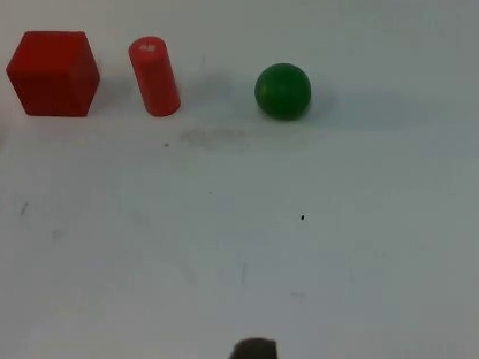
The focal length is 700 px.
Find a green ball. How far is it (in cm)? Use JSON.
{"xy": [281, 86], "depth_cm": 54.0}
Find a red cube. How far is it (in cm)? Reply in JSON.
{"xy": [51, 69], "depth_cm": 54.1}
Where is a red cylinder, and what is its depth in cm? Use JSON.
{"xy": [149, 52], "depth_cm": 53.2}
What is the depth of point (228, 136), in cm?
55.5
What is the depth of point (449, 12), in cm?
64.6
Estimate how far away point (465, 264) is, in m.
0.465
